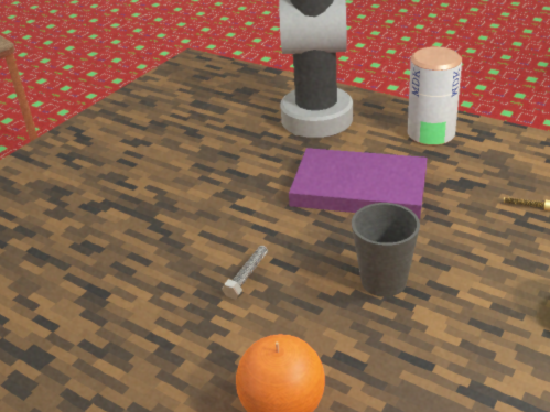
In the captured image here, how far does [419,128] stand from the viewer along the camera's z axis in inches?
37.21

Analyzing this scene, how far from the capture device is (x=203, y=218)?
861mm

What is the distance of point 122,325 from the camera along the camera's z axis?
2.382ft

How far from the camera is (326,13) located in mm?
899

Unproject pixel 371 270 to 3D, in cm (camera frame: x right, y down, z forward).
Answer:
(9.8, 6.5, 71.0)

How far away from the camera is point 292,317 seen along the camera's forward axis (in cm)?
71.8

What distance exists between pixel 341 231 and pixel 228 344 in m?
0.21

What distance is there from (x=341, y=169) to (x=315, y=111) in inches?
5.20

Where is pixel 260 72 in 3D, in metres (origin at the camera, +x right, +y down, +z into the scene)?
(-0.024, -0.228, 1.177)

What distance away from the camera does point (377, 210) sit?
732 millimetres

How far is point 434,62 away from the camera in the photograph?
2.928 feet

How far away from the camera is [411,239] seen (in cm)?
68.4

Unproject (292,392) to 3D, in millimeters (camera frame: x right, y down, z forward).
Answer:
(14, 151, 576)

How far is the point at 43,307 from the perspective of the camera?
0.76 m

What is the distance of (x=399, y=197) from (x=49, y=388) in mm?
435
